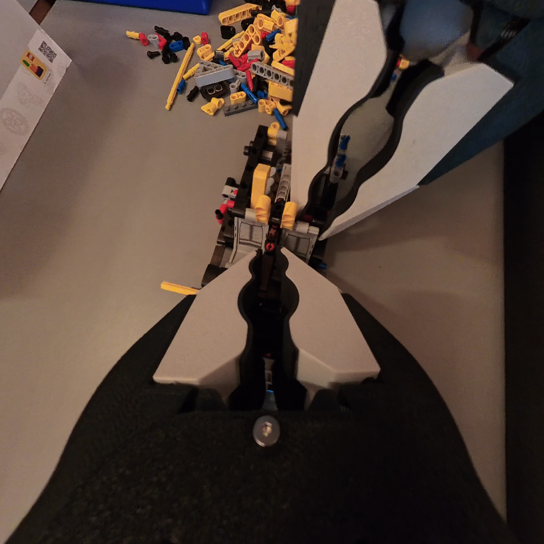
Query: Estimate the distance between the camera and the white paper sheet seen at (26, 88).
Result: About 0.211 m
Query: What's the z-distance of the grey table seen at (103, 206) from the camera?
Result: About 0.200 m
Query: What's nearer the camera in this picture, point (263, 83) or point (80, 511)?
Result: Point (80, 511)
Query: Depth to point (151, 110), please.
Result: About 0.225 m
